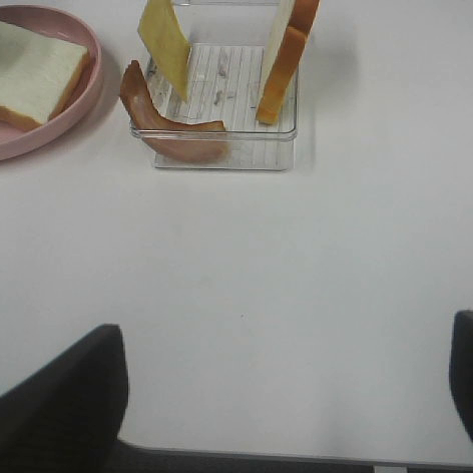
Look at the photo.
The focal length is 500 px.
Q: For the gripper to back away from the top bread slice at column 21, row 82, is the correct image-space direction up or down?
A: down
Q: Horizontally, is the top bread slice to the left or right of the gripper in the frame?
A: left
